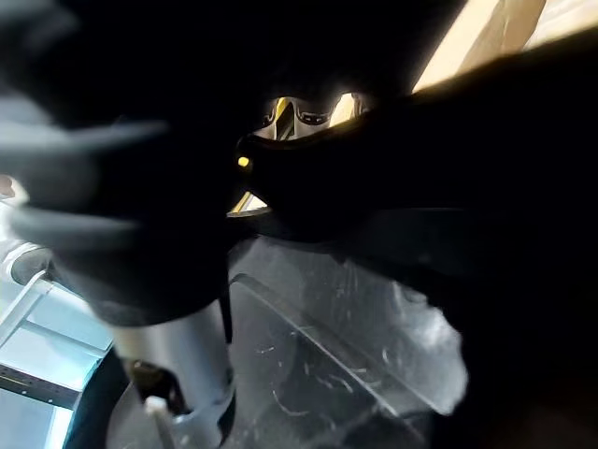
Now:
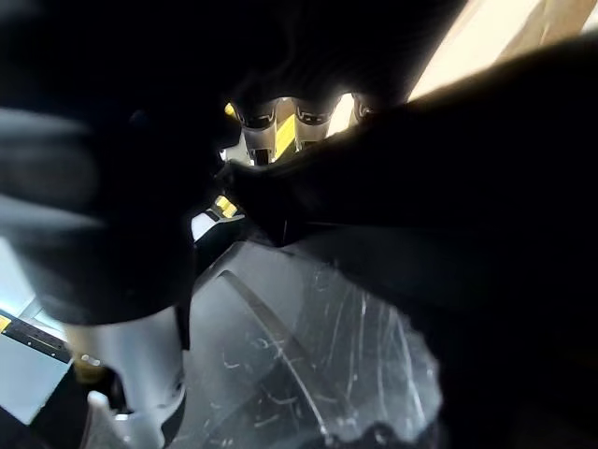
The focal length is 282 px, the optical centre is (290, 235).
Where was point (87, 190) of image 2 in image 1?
on the gripper
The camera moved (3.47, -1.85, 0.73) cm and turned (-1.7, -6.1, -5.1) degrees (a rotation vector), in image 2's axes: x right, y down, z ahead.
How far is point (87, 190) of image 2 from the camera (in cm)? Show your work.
In image 1: it moves with the camera, so can't triangulate
Depth ≈ 4.5 cm
